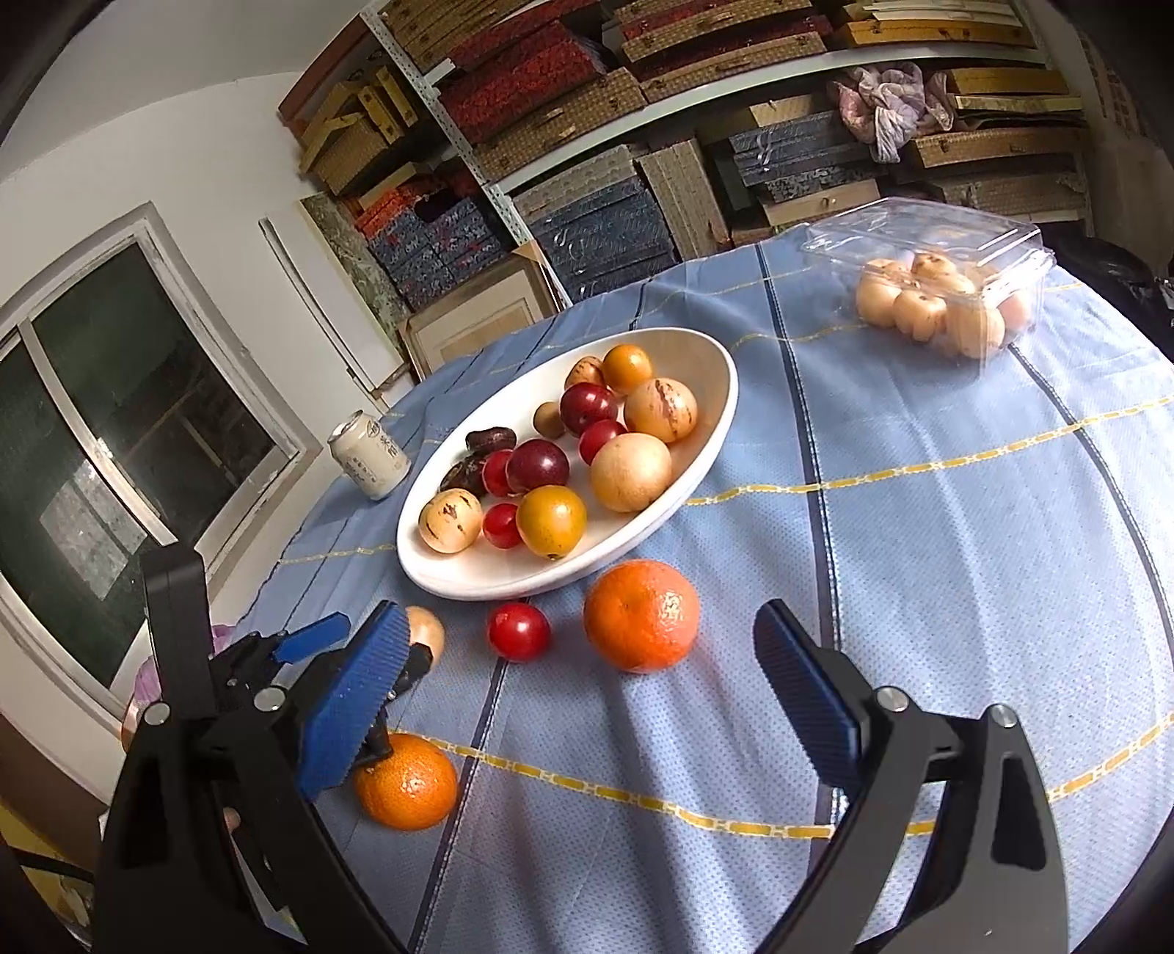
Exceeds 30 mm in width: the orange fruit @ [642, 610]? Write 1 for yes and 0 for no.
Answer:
1
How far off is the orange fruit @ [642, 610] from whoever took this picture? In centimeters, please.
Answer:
The orange fruit @ [642, 610] sits about 15.9 cm away.
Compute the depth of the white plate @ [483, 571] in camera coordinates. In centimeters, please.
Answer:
It's about 26.3 cm away.
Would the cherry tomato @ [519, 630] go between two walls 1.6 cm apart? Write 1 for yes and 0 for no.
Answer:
0
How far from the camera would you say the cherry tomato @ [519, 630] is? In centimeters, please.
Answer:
Looks like 19.9 cm.
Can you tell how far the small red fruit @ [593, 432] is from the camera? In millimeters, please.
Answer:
That's 272 mm.
